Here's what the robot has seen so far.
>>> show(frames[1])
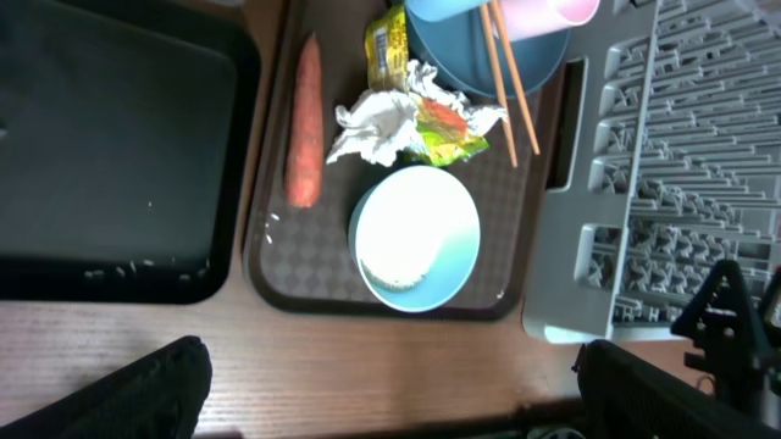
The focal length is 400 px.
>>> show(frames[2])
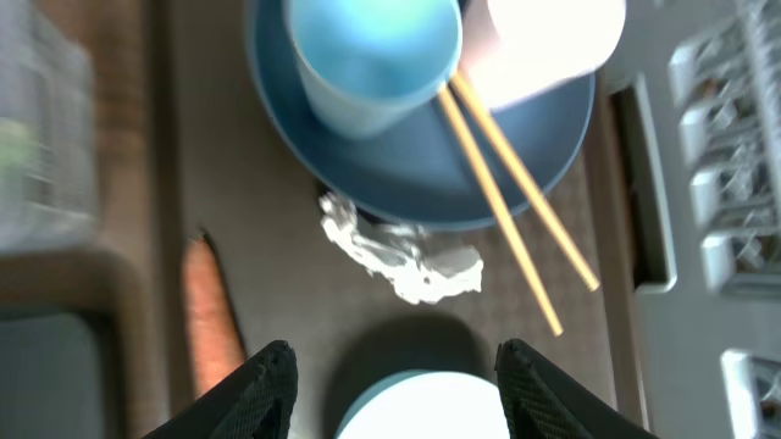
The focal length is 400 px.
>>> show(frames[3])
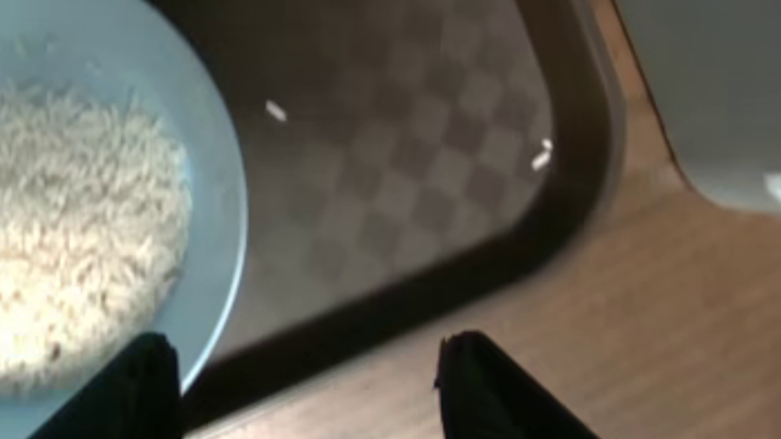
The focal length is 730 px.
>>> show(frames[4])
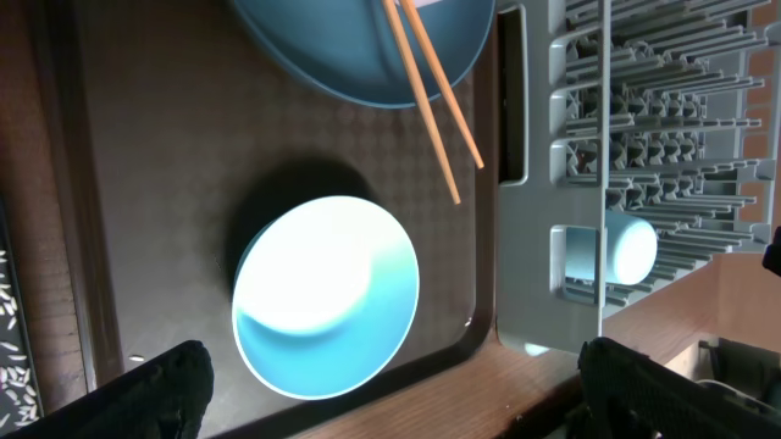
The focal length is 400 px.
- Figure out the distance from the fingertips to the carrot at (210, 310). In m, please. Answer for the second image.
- 0.141 m
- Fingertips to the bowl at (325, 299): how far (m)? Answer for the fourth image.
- 0.186 m
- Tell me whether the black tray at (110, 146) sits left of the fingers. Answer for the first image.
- Yes
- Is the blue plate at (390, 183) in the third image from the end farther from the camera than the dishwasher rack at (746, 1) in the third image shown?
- Yes
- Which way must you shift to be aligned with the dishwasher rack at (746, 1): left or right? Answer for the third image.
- Right
